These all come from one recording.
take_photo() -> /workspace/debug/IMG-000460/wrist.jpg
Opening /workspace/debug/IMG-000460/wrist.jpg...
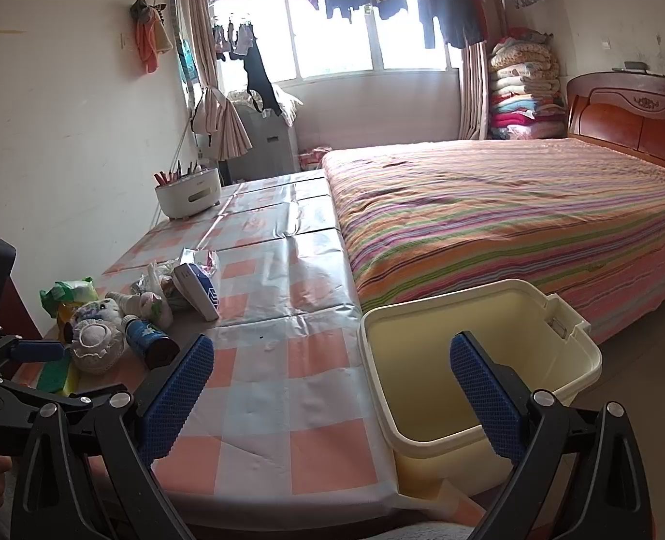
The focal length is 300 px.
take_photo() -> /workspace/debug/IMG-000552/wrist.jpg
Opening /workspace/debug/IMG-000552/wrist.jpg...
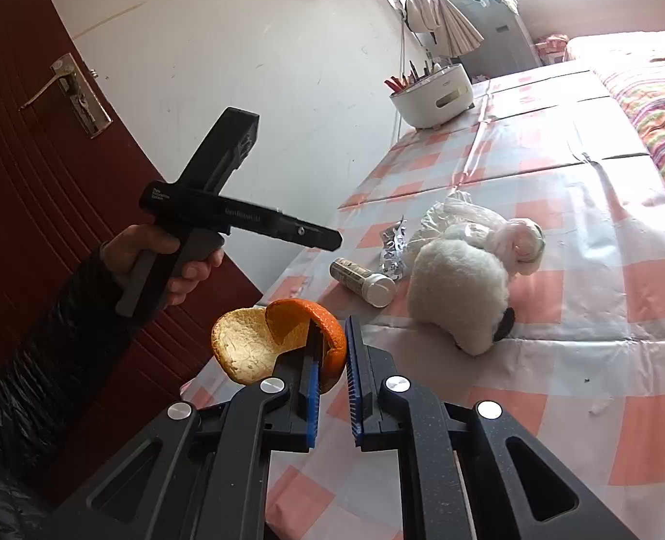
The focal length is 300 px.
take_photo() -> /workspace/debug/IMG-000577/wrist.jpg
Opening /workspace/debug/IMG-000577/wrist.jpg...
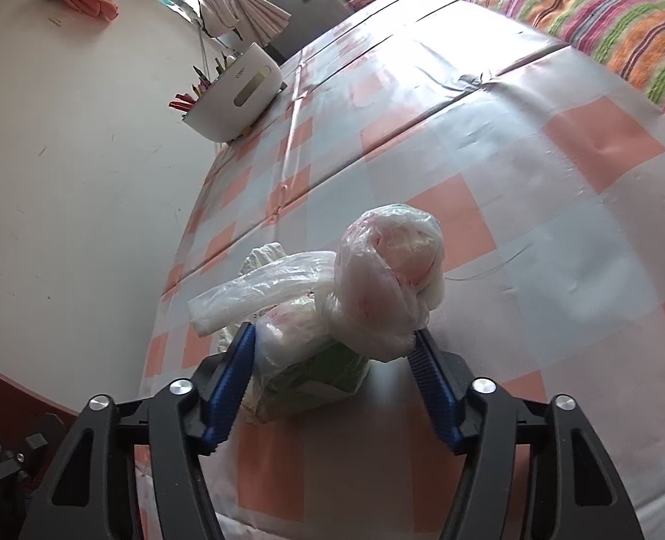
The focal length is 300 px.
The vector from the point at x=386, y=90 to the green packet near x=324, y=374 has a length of 272 millimeters.
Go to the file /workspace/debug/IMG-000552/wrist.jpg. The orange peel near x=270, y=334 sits 139 millimeters from the camera.
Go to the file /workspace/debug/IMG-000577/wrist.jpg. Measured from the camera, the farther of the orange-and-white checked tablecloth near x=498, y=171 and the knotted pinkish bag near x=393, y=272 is the orange-and-white checked tablecloth.
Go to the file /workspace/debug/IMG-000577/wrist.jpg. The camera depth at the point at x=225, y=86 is 431 millimeters.
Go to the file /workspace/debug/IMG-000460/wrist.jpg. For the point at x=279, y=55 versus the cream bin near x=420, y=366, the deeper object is the point at x=279, y=55.
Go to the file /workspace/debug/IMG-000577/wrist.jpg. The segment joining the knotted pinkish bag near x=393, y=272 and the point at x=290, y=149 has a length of 289 millimeters.
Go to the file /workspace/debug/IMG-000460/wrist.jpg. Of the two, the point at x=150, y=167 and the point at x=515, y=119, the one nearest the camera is the point at x=150, y=167.
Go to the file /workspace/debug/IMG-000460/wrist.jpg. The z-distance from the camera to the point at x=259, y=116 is 1953 millimeters.
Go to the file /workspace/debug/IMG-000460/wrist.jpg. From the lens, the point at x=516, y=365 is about 315 millimeters away.
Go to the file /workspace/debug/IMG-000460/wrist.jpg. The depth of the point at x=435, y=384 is 333 millimeters.
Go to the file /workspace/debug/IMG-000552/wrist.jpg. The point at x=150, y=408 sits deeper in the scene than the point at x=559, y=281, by 239 millimeters.
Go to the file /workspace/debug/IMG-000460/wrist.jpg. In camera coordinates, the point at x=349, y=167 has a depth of 1103 millimeters.
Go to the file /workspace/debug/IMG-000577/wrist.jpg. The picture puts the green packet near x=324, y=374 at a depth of 116 millimeters.
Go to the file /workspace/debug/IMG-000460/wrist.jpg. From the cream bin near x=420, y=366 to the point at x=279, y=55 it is 2935 millimeters.
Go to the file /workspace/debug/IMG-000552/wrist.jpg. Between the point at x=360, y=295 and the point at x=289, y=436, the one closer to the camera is the point at x=289, y=436.
